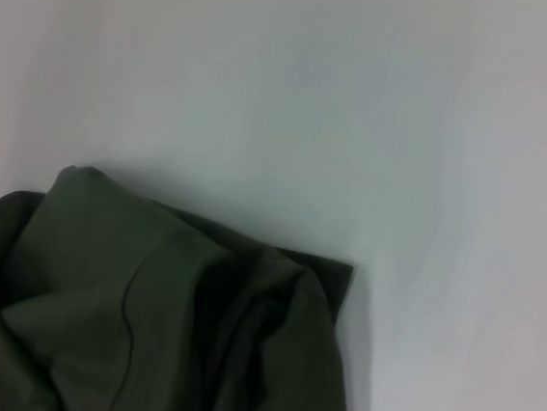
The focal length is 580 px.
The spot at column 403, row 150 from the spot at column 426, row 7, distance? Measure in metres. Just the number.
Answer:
0.087
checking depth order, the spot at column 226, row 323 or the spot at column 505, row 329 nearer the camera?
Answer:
spot at column 505, row 329
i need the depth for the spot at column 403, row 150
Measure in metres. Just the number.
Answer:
0.319
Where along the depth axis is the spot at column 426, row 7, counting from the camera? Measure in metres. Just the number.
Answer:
0.338
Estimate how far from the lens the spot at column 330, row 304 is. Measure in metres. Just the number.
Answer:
0.312
